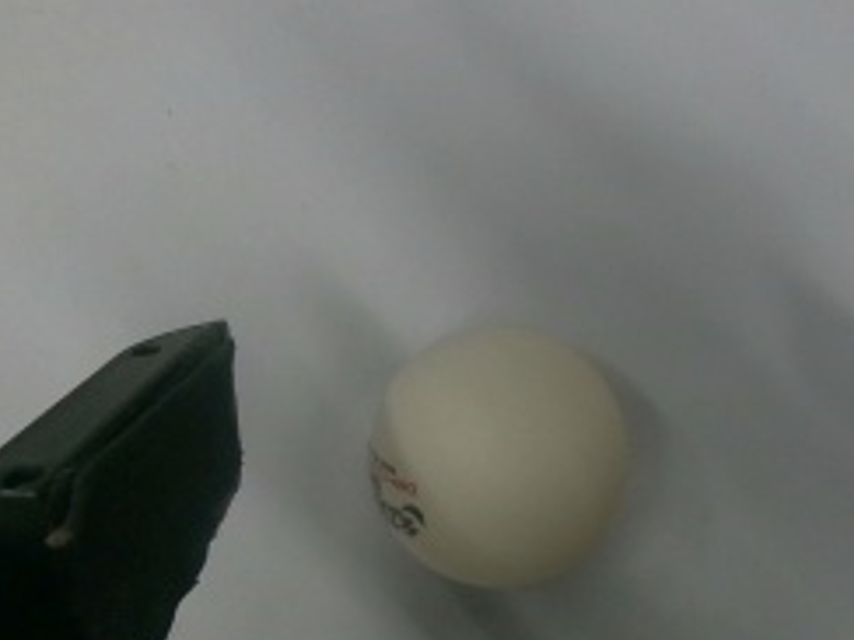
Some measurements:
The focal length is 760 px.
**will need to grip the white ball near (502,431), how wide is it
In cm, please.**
The white ball near (502,431): about 3.7 cm.

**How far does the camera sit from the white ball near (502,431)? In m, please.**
About 0.105 m.

